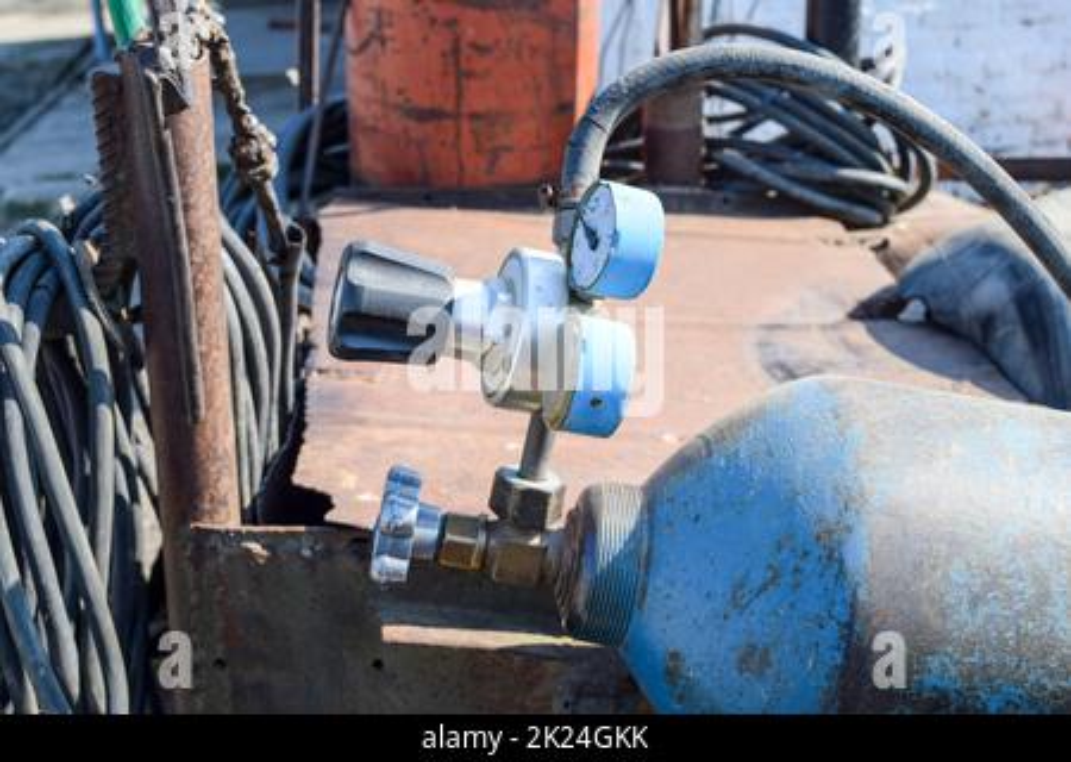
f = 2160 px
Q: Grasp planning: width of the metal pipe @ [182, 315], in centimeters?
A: 4.4
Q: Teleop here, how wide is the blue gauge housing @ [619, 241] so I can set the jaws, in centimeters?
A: 5.6
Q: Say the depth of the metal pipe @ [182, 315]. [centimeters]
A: 123.9
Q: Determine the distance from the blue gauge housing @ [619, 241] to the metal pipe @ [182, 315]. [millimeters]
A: 312
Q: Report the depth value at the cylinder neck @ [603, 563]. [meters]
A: 1.103
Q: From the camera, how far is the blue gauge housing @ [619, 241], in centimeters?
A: 104.6
